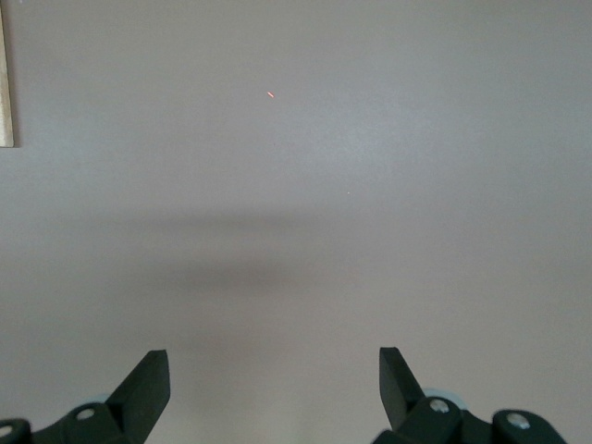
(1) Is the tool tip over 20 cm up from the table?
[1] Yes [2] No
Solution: 1
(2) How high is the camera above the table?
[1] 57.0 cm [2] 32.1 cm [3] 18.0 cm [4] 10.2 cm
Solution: 1
